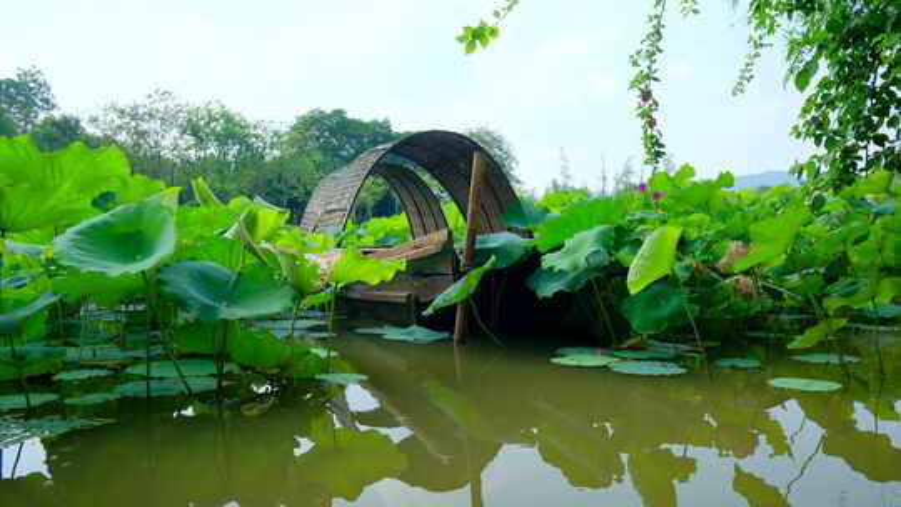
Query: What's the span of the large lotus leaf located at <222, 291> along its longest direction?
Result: about 1.7 ft
